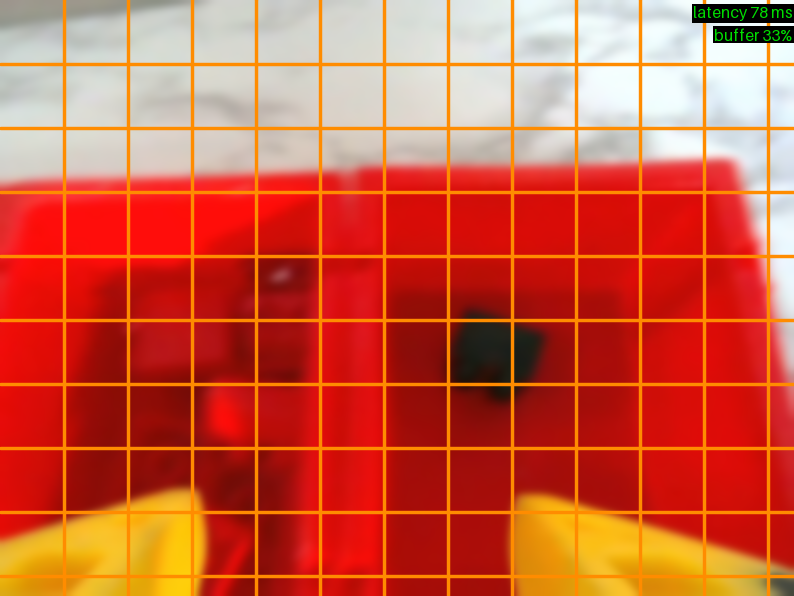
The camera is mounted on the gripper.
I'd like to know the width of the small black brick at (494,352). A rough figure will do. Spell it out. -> three centimetres
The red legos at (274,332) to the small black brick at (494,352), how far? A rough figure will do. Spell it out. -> eight centimetres
